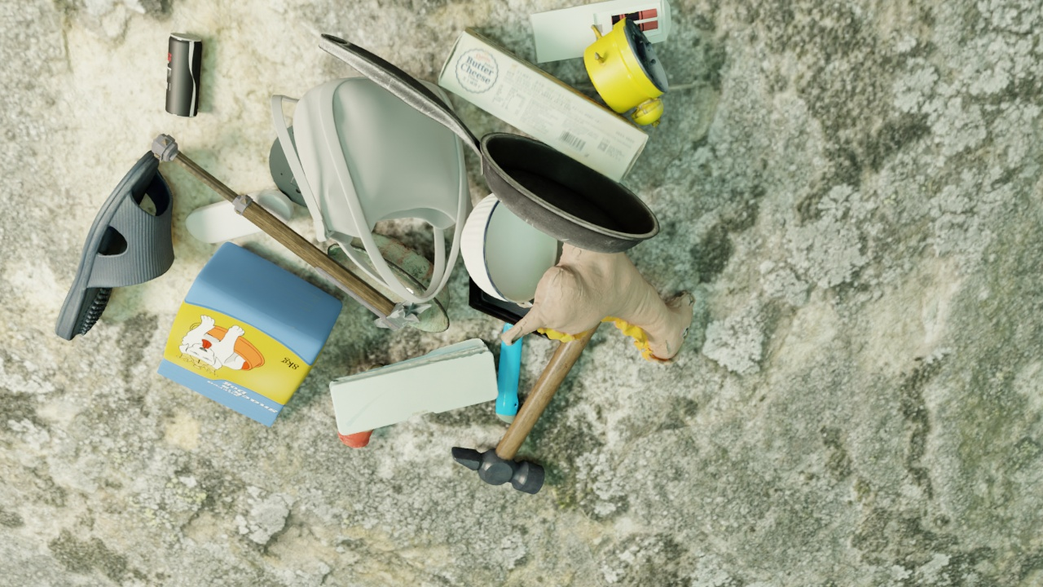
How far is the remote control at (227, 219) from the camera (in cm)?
83.3
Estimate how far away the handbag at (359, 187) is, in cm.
74.0
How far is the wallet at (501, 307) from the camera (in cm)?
86.0
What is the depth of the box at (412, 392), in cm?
89.9
